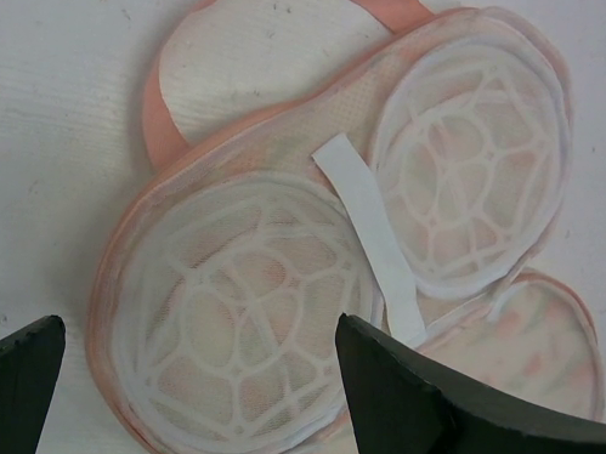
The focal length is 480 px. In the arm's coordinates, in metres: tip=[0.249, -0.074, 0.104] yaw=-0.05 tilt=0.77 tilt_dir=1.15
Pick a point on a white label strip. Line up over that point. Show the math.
White label strip: pixel (371, 239)
Where the gripper would land: (151, 269)
Error right in the picture: about 0.118 m
Error up in the picture: about 0.012 m
Picture right, in the arm's axes = (cos(yaw), sin(yaw)) = (cos(-0.05), sin(-0.05)) = (0.999, -0.050)
Picture up, in the arm's axes = (-sin(yaw), cos(yaw)) = (0.050, 0.999)
Move = error right * picture right + error up * picture up = 0.118 * (0.999, -0.050) + 0.012 * (0.050, 0.999) = (0.118, 0.006) m
Goal = tip + move = (0.249, -0.074) + (0.118, 0.006) = (0.367, -0.068) m
Length of the move = sqrt(0.118^2 + 0.006^2) = 0.118 m
Lined up to begin with (within 0.02 m)? 0.118 >= 0.02, so no
